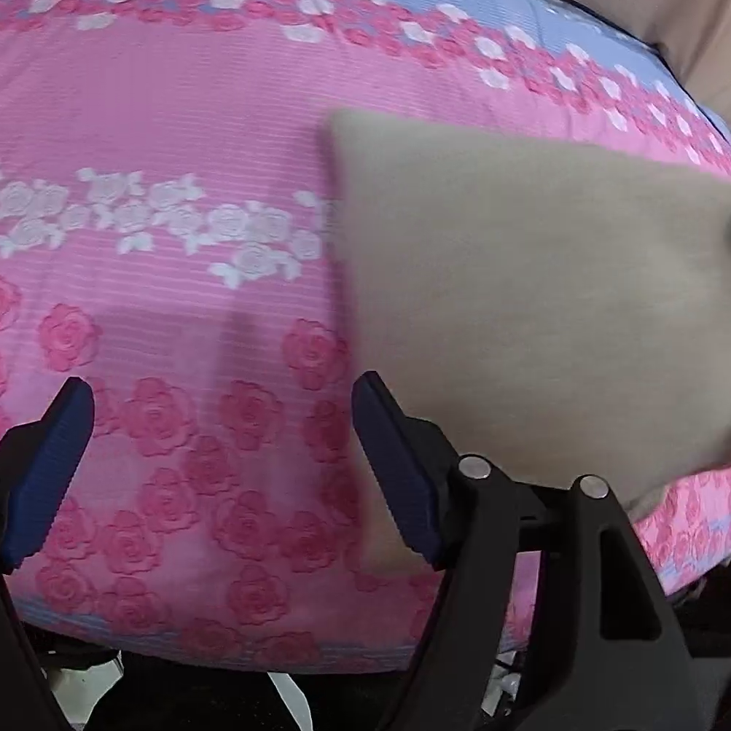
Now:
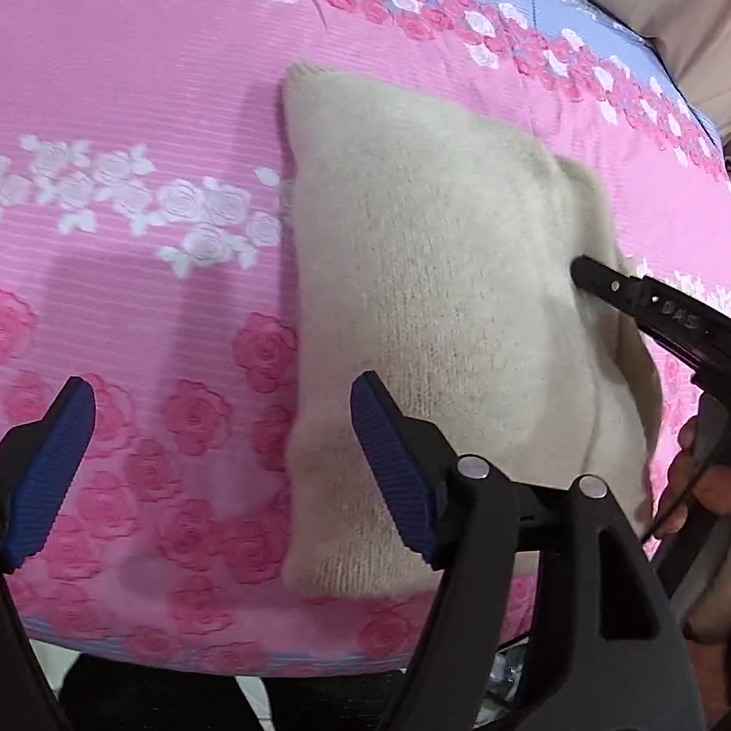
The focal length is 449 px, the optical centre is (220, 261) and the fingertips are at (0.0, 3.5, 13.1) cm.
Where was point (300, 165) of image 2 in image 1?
[339, 189]
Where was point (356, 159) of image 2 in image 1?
[391, 183]
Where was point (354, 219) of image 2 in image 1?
[393, 235]
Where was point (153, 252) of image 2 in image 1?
[205, 268]
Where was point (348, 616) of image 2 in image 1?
[400, 604]
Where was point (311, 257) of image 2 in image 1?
[355, 269]
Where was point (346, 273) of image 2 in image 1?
[389, 284]
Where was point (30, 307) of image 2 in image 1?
[93, 320]
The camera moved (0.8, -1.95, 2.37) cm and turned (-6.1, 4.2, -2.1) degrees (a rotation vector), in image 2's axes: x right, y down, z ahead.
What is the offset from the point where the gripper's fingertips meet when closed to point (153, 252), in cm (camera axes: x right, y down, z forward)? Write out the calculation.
In image 1: (205, 268)
Lens distortion: small
Without the rotation = (205, 268) rotated by (6.1, -4.2, 2.1) degrees = (172, 219)
Disparity in y = 219 − 252 = -33 px
Pixels from centre = 219 − 261 = -42 px
Depth = (focal length × move down − pixels from centre × move ahead) ÷ disparity = (449 × (-1.95) − (-42) × 2.37) ÷ (-33) = (-875.55 − (-99.54)) ÷ (-33) = -776.01 ÷ (-33) = 23.5 cm
Right of the camera = (x − centre x) × depth ÷ focal length = (153 − 220) × 23.5 ÷ 449 = -3.5 cm
Down from the camera = (y − centre y) × depth ÷ focal length = (252 − 261) × 23.5 ÷ 449 = -0.5 cm
From the fingertips = (right, down, depth) − fingertips = (-3.5, -0.5, 23.5) − (0.0, 3.5, 13.1) = (-3.5, -4.0, 10.4) cm
Between the fingers? no
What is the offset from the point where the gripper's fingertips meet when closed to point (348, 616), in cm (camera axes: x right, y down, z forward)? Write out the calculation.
In image 1: (400, 604)
Lens distortion: too large to triangulate
Depth ≈ 16.7 cm
Right of the camera ≈ 6.5 cm
Down from the camera ≈ 17.9 cm
From the fingertips = (right, down, depth) − fingertips = (6.5, 17.9, 16.7) − (0.0, 3.5, 13.1) = (6.5, 14.4, 3.6) cm
Between the fingers? no
